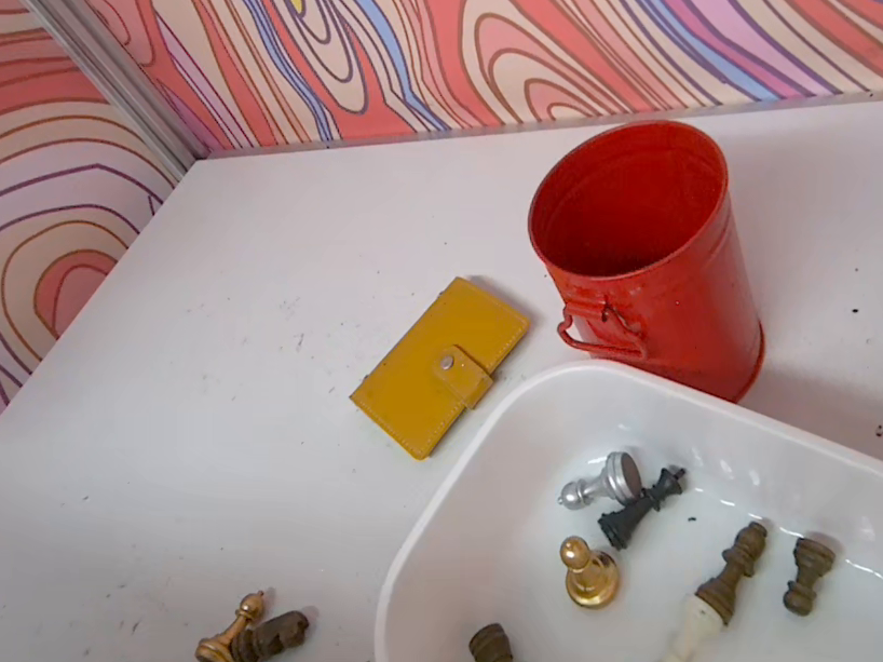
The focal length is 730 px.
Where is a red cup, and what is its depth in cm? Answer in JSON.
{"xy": [632, 226], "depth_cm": 39.9}
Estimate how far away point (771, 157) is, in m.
0.481
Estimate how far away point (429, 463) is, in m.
0.438
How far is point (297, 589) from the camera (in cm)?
41.9
